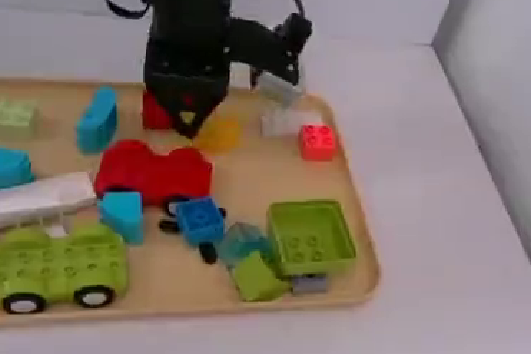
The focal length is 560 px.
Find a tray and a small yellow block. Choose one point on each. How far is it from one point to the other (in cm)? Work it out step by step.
Tray: at (264, 172), depth ≈ 54.8 cm
Small yellow block: at (218, 136), depth ≈ 54.5 cm
Gap in the image plane ≈ 5.6 cm
Depth gap = 54.8 - 54.5 = 0.3 cm
Distance = sqrt(gap in the image plane^2 + depth gap^2) = sqrt(5.6^2 + 0.3^2) = 5.6 cm
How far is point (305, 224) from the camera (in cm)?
48.1
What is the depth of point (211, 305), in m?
0.44
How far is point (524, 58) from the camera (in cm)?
61.0
